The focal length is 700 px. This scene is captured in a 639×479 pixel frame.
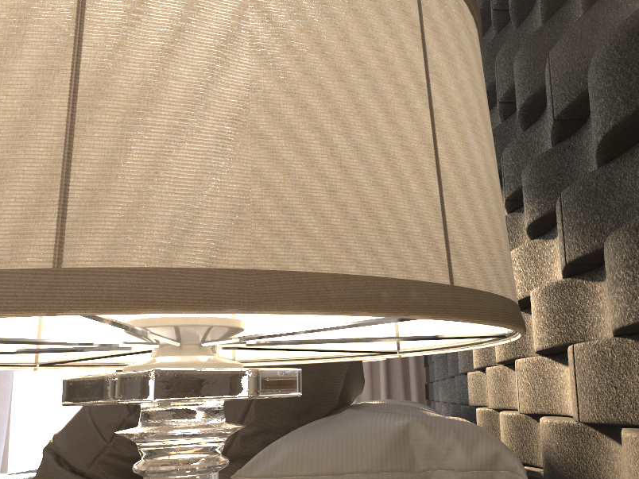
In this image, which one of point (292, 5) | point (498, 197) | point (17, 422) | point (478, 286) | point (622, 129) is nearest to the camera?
point (292, 5)

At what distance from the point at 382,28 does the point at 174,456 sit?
0.29 m

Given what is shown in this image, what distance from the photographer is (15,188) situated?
29 centimetres

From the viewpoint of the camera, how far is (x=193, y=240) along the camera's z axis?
29 centimetres

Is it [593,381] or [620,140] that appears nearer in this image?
[620,140]

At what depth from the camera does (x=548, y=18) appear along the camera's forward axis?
1031mm

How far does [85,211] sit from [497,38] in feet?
4.40

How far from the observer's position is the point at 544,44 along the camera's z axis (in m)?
1.04

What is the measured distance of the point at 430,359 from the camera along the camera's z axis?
3912 millimetres

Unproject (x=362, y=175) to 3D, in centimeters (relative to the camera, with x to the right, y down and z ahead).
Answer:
(2, -3, 32)

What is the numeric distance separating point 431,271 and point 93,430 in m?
1.56

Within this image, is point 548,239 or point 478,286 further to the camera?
point 548,239

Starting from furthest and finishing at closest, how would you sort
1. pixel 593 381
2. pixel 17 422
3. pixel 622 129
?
pixel 17 422, pixel 593 381, pixel 622 129

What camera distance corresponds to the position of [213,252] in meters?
0.29

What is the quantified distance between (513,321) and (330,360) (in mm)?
338

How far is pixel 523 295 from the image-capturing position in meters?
1.20

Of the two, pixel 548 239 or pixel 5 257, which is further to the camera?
pixel 548 239

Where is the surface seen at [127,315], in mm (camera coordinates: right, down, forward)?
(-183, 74, 707)

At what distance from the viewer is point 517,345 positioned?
1.33 m

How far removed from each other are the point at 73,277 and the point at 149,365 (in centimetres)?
20

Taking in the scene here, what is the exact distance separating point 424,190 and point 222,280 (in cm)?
12

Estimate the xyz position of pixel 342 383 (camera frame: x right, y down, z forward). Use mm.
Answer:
(54, 343, 1671)

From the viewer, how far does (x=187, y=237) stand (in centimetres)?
29
